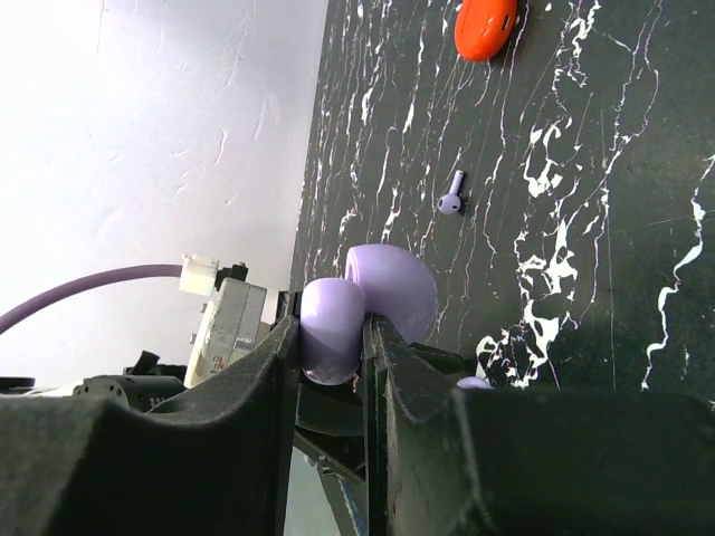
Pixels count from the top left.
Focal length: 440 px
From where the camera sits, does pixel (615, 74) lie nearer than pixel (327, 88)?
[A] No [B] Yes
B

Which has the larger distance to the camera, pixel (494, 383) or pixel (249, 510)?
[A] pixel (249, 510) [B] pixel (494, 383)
B

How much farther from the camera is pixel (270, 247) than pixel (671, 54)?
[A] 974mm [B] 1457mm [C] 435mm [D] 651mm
D

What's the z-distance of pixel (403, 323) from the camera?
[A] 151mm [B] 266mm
A

